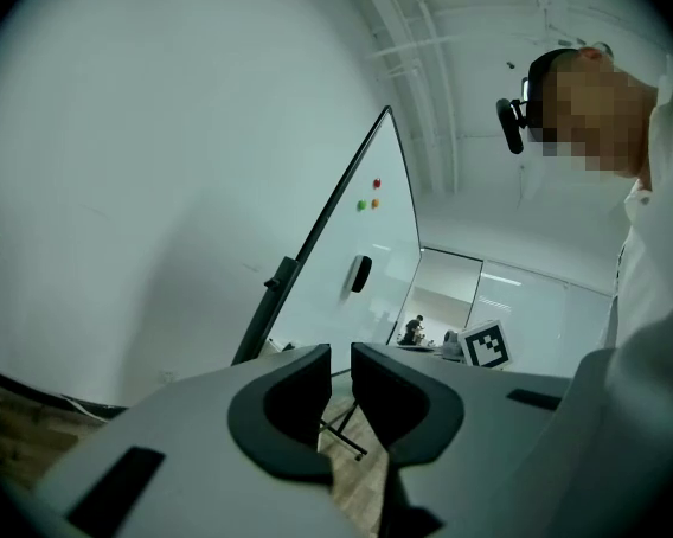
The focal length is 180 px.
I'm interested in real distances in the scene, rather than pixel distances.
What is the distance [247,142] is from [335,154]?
2.104ft

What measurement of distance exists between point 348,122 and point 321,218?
1268 millimetres

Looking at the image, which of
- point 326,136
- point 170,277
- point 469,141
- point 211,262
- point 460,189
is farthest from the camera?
point 460,189

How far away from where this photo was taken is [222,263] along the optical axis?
0.771 m

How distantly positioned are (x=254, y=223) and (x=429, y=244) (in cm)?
229.4

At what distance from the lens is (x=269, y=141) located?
2.508 ft

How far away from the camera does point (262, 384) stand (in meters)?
0.061

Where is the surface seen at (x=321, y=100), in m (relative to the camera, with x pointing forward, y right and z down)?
(0.895, -0.096, -1.108)

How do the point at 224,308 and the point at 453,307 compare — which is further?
the point at 453,307

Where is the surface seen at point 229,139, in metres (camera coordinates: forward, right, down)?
(0.617, -0.483, -0.581)

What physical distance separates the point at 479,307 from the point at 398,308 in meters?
1.366

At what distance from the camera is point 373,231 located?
0.570 m

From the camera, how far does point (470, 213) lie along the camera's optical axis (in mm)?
2122

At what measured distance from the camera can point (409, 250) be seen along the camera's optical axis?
103.2 centimetres

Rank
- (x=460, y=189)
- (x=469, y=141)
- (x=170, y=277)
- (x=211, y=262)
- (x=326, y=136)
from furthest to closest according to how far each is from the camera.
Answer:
(x=460, y=189), (x=469, y=141), (x=326, y=136), (x=211, y=262), (x=170, y=277)

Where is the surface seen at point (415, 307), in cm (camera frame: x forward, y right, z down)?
(226.9, 105.7, 52.4)

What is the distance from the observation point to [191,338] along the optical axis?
716 millimetres

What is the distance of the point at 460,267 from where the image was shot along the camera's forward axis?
2.089 metres

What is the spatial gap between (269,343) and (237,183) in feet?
2.471

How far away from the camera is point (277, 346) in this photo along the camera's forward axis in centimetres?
33.1

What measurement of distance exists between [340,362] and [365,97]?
1.945 meters

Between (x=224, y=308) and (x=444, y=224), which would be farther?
(x=444, y=224)

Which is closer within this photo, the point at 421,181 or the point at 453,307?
the point at 453,307
